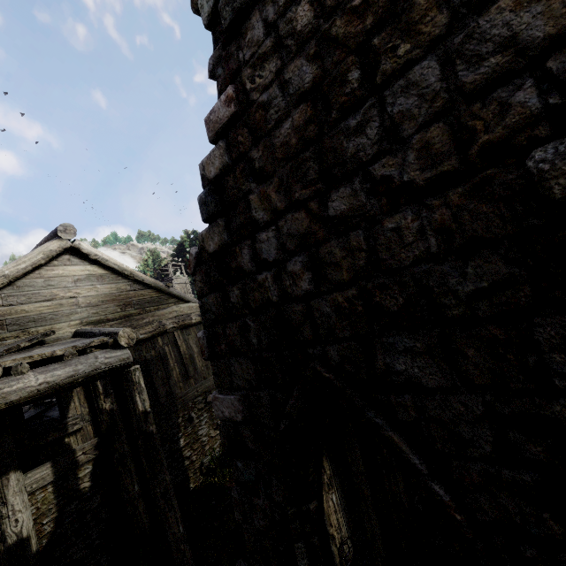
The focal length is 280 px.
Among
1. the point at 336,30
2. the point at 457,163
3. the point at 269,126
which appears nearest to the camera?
the point at 457,163

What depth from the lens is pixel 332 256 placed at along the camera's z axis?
2.36 meters

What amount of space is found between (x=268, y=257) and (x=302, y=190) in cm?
75

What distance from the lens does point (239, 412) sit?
3.42 m

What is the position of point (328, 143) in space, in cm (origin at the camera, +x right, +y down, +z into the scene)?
(37, -114, 231)

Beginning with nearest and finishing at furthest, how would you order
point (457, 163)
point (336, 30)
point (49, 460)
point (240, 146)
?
point (457, 163) → point (336, 30) → point (240, 146) → point (49, 460)

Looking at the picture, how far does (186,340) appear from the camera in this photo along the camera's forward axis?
10164mm

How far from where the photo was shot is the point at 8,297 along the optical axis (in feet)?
22.1

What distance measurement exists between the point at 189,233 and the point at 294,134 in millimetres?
50882

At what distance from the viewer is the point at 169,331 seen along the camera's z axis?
9.69m

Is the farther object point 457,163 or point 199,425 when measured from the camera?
point 199,425

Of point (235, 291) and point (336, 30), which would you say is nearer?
point (336, 30)

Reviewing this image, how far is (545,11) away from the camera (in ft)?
4.56

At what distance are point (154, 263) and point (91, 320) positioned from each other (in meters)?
48.3

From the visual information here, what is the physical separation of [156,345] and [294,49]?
898 centimetres

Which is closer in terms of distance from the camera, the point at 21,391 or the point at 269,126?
the point at 269,126

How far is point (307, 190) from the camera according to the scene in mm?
2494

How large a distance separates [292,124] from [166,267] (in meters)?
44.3

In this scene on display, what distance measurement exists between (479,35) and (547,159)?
83 cm

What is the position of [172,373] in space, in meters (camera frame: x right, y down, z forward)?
(-3.67, 3.00, 9.36)

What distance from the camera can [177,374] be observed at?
951 cm

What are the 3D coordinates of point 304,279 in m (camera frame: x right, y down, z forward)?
(0.20, -0.04, 2.59)

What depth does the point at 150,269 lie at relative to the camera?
170 feet
